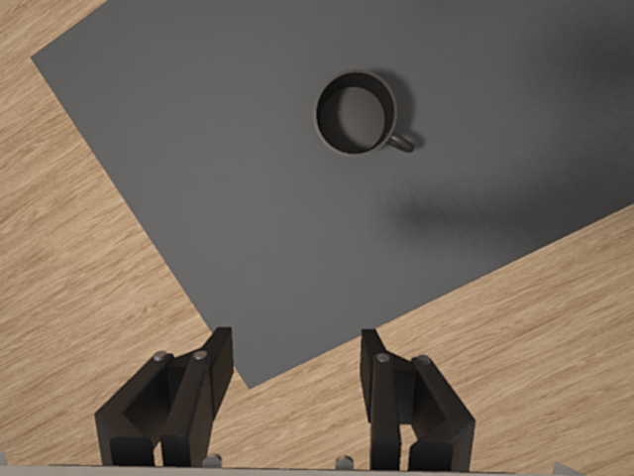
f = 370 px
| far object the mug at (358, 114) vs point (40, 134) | point (40, 134) |
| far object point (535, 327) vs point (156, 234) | point (535, 327) |
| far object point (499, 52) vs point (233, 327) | point (233, 327) |
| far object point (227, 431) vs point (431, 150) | point (227, 431) |
